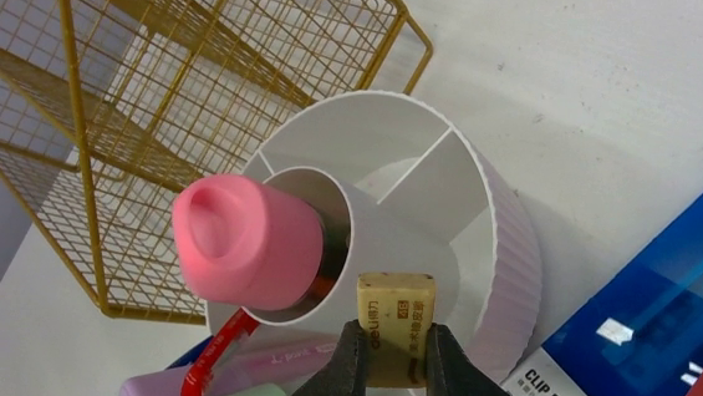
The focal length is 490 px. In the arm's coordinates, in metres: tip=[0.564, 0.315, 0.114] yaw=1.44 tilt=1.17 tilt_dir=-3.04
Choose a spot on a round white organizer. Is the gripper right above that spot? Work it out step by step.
Round white organizer: at (386, 145)
Going straight down, the gripper lands at: (397, 338)
Error right in the picture ≈ -0.039 m
Error up in the picture ≈ 0.105 m
Picture right, in the arm's axes = (cos(yaw), sin(yaw)) = (cos(1.44), sin(1.44)) = (0.130, 0.991)
Picture up, in the arm's axes = (-sin(yaw), cos(yaw)) = (-0.991, 0.130)
Move = error right × picture right + error up × picture up = -0.039 × (0.130, 0.991) + 0.105 × (-0.991, 0.130) = (-0.109, -0.025) m
New position = tip + move = (0.564, 0.315) + (-0.109, -0.025) = (0.455, 0.290) m
Distance to move = √((-0.109)² + (-0.025)²) = 0.112 m
Lined up (within 0.02 m)? 0.112 ≥ 0.02, so no
